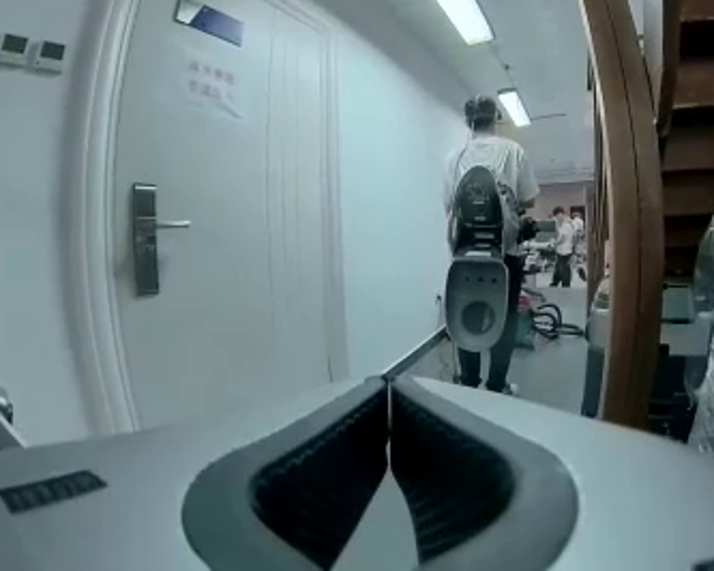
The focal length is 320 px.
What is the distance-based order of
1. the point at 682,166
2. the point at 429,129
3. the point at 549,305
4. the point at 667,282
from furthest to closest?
1. the point at 549,305
2. the point at 429,129
3. the point at 667,282
4. the point at 682,166

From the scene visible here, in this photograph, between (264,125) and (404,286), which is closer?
(264,125)

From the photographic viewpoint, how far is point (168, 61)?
882 mm

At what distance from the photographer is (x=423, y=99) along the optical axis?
2375 mm

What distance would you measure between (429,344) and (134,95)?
8.428ft

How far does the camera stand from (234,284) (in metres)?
1.253

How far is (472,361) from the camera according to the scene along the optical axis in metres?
1.822

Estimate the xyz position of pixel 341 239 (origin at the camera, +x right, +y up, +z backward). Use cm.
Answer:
(-8.1, 24.1, -170.0)

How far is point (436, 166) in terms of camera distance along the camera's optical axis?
262.5cm

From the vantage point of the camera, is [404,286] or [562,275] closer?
[404,286]

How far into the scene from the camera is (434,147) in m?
2.563

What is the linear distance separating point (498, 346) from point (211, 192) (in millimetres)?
1618

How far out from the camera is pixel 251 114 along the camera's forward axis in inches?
47.01

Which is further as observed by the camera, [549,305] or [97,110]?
[549,305]

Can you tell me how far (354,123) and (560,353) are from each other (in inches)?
90.69

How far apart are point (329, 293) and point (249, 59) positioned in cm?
116.9

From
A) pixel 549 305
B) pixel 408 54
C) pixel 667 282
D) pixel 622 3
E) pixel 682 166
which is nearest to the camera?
pixel 622 3

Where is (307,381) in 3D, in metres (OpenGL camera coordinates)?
(-0.247, -0.479, -1.634)

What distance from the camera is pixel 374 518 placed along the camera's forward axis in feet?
3.738

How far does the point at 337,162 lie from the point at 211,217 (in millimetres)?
767

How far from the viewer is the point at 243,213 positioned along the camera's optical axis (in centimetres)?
123.9

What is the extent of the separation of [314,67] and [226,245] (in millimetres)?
1011

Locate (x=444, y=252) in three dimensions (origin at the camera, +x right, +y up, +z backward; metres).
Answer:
(0.799, 0.289, -2.861)
